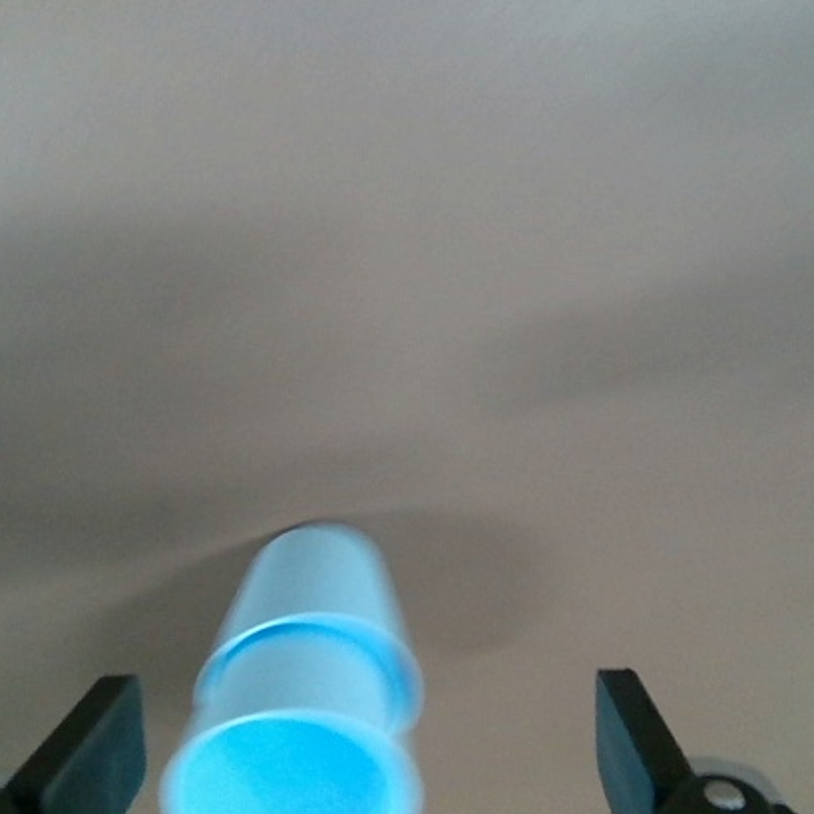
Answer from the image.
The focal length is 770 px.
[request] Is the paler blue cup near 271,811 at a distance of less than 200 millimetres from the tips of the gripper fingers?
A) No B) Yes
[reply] B) Yes
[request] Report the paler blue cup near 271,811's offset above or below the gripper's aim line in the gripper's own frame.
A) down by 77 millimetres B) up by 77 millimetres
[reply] A) down by 77 millimetres
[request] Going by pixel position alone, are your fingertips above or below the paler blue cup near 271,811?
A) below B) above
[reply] B) above
